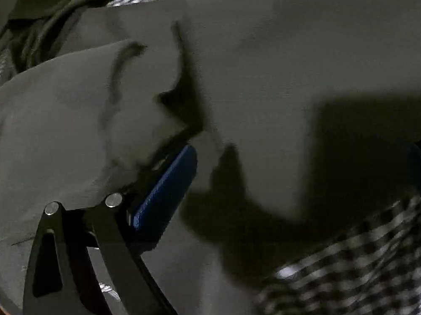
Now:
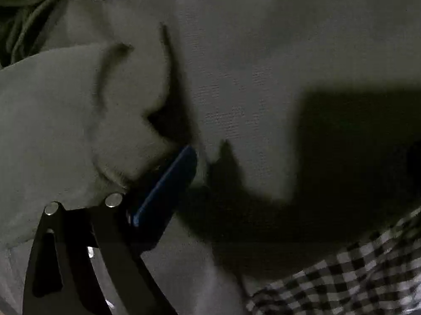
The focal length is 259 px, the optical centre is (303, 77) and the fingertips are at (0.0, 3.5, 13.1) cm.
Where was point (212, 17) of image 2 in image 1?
[223, 10]
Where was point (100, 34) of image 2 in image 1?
[114, 36]
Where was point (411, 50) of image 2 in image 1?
[412, 38]
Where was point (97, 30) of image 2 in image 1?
[111, 33]
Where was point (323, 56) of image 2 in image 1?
[330, 47]
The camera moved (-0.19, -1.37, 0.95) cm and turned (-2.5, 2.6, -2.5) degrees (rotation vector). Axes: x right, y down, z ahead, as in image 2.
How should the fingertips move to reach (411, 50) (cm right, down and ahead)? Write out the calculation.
Match in image 1: (412, 38)
Lens distortion: too large to triangulate
Depth ≈ 16.5 cm
Right of the camera ≈ 7.4 cm
Down from the camera ≈ -1.8 cm
From the fingertips = (right, down, depth) − fingertips = (7.4, -1.8, 16.5) − (0.0, 3.5, 13.1) = (7.4, -5.3, 3.4) cm
Would the fingertips close on that exact spot? no
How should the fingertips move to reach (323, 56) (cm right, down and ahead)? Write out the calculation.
Match in image 1: (330, 47)
Lens distortion: too large to triangulate
Depth ≈ 16.2 cm
Right of the camera = (x − centre x) × depth / focal length = (323 − 303) × 16.2 / 259 = 1.3 cm
Down from the camera = (y − centre y) × depth / focal length = (56 − 77) × 16.2 / 259 = -1.3 cm
From the fingertips = (right, down, depth) − fingertips = (1.3, -1.3, 16.2) − (0.0, 3.5, 13.1) = (1.3, -4.8, 3.1) cm
Would the fingertips close on that exact spot? no
